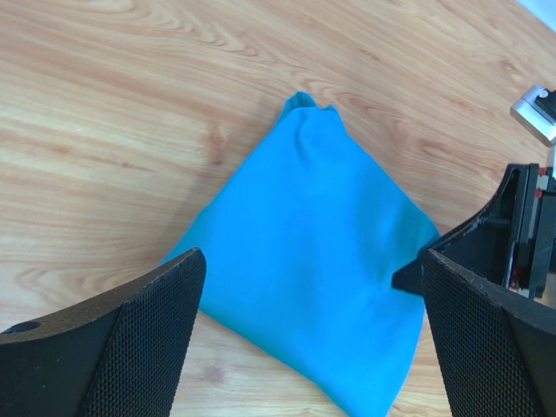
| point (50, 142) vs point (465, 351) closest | Point (465, 351) |
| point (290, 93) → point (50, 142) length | 0.192 m |
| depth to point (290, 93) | 0.346 m |
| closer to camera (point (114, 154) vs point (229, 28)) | Point (114, 154) |
